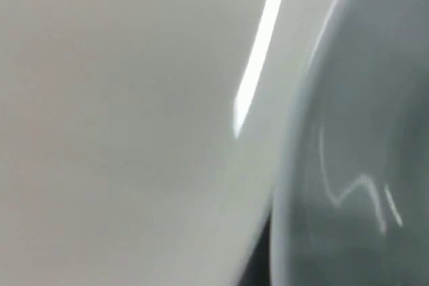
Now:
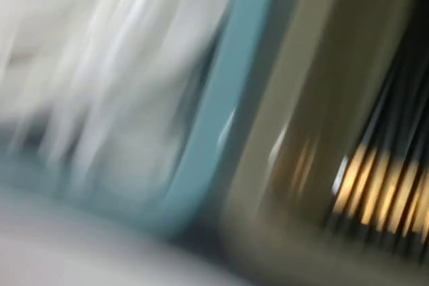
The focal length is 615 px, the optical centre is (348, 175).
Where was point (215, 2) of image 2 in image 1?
out of view
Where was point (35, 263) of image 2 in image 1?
out of view
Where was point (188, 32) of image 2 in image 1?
out of view
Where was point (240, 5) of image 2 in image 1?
out of view
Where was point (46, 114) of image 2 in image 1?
out of view
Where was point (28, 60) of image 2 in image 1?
out of view
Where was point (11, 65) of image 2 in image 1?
out of view
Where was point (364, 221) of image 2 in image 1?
out of view
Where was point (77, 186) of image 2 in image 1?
out of view
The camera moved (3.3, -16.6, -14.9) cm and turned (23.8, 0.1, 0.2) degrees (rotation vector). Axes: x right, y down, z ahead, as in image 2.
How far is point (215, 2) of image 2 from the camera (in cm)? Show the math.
In image 1: out of view, so can't triangulate
Estimated depth ≈ 25.9 cm
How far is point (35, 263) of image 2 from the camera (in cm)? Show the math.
In image 1: out of view, so can't triangulate
Estimated depth ≈ 31.4 cm
